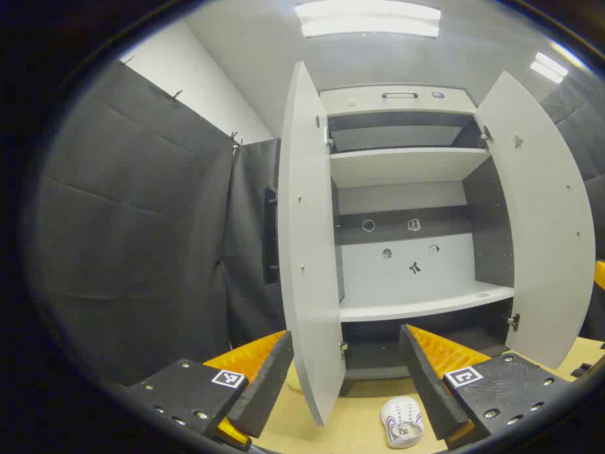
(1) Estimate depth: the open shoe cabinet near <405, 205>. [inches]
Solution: Roughly 26.2 inches
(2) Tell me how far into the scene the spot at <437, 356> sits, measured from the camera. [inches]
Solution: Roughly 3.4 inches
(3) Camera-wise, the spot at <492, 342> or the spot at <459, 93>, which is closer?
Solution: The spot at <492, 342>
